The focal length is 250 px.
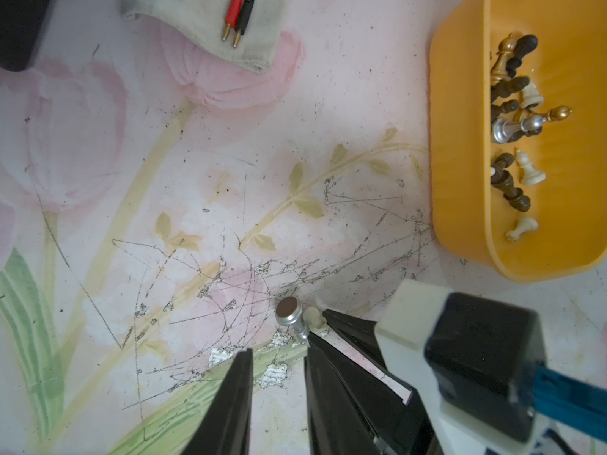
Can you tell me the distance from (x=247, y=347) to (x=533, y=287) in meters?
0.345

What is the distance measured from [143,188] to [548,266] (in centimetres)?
35.1

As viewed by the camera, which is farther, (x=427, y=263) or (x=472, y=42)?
(x=427, y=263)

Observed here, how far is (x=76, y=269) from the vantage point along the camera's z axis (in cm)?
17.1

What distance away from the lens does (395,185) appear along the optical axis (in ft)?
0.847

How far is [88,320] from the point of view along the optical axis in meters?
0.176

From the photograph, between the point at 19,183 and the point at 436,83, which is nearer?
the point at 19,183

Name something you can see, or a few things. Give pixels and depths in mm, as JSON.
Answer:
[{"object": "storage box", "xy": [456, 157], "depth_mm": 230}]

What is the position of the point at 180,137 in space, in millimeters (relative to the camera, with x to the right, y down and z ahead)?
(-96, -65, 188)

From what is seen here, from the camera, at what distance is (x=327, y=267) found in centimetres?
24.0

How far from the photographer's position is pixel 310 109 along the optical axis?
0.222 metres

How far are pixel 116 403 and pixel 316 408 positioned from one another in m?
0.204

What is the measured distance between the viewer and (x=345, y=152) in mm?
237

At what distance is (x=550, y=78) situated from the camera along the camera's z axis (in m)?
0.290

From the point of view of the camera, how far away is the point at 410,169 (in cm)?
26.3

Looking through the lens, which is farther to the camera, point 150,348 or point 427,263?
point 427,263

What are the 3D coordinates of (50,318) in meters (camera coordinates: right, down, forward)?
(-0.182, 0.061, 0.168)

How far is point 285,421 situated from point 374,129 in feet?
0.871
